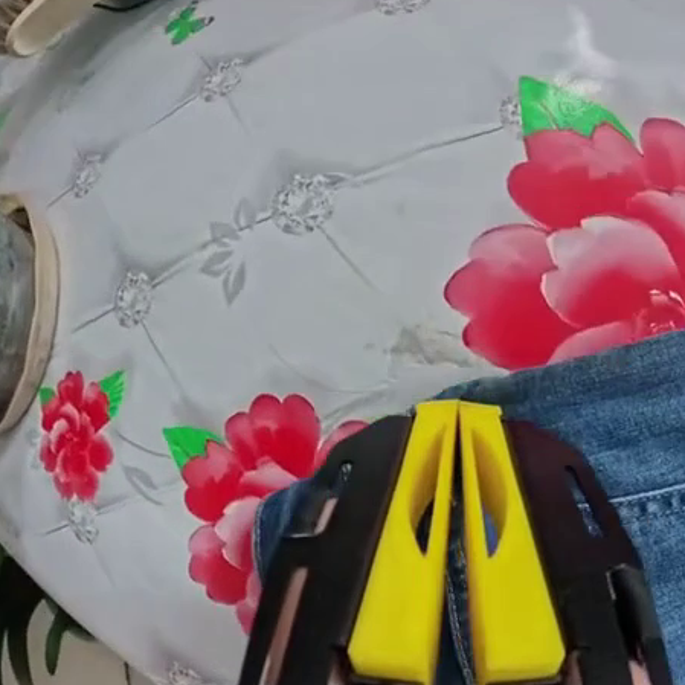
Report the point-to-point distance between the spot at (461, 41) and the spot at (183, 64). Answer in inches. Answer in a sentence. The spot at (461, 41) and the spot at (183, 64) sit about 8.0 inches from each other.
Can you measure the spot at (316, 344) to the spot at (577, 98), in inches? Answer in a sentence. From the spot at (316, 344) to the spot at (577, 98) it is 7.4 inches.
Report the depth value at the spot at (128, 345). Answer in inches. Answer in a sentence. In camera coordinates, the spot at (128, 345) has a depth of 10.4 inches.
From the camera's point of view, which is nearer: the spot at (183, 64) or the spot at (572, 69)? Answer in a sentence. Looking at the spot at (183, 64) and the spot at (572, 69), the camera sits closer to the spot at (572, 69).
